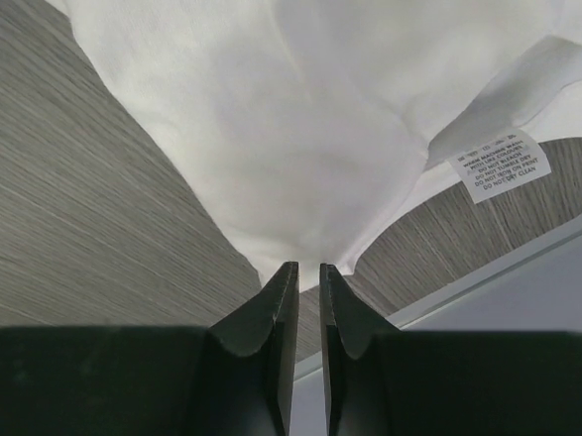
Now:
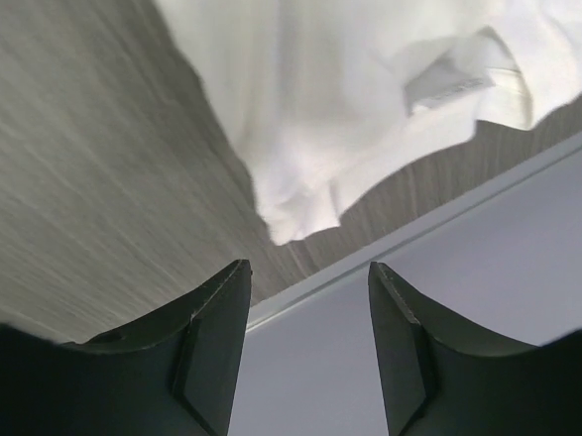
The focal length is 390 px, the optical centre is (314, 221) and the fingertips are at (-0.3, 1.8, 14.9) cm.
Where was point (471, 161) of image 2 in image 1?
[577, 181]
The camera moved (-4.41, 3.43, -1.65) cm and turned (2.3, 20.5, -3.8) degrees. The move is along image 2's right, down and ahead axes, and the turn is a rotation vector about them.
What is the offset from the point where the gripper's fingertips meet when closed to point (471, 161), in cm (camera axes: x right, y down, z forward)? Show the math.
Same point in image 1: (577, 181)
Lens distortion: small
Corrected for the turn = (577, 181) rotated by (-2.3, -20.5, 3.8) degrees = (408, 212)
Parallax in x = 408 − 471 = -63 px
Pixels from centre = 408 − 314 = 94 px
Depth = (focal length × move right − pixels from centre × move ahead) ÷ parallax = (390 × (-4.41) − 94 × (-1.65)) ÷ (-63) = (-1719.9 − (-155.1)) ÷ (-63) = -1564.8 ÷ (-63) = 24.8 cm
Right of the camera = (x − centre x) × depth ÷ focal length = (471 − 314) × 24.8 ÷ 390 = 10.0 cm
Down from the camera = (y − centre y) × depth ÷ focal length = (161 − 221) × 24.8 ÷ 390 = -3.8 cm
Offset = (right, down, depth) − fingertips = (10.0, -3.8, 24.8) − (-0.3, 1.8, 14.9) = (10.3, -5.6, 9.9) cm
If I closed now, would that point be between the fingertips? no
